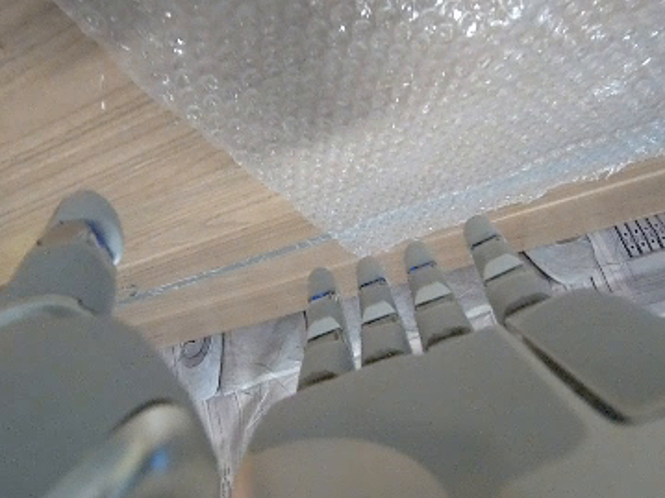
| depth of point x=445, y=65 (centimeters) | 22 |
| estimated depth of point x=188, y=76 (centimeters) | 20 |
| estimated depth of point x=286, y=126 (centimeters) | 24 |
